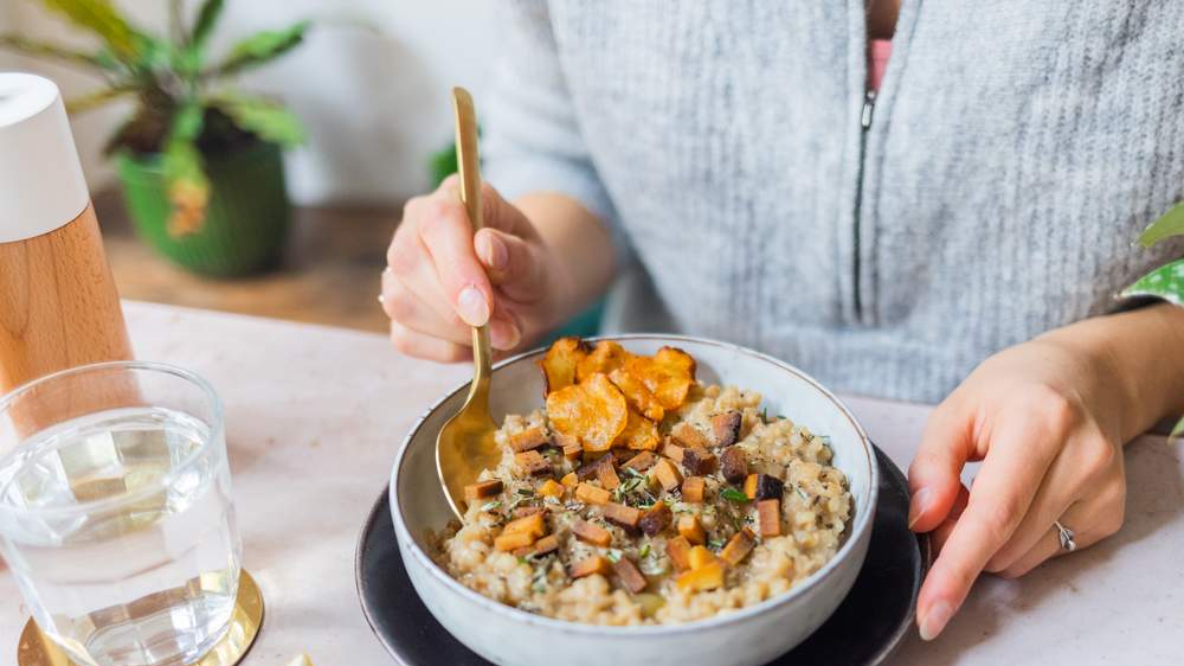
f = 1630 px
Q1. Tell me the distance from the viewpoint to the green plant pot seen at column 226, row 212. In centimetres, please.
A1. 152.3 centimetres.

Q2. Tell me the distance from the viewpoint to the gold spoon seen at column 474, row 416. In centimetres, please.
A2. 64.9 centimetres.

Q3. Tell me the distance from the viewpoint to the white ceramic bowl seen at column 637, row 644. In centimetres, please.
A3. 51.9 centimetres.

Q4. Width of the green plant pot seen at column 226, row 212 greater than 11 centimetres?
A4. Yes.

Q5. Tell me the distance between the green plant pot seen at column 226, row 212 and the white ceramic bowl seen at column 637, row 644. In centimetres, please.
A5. 111.4 centimetres.

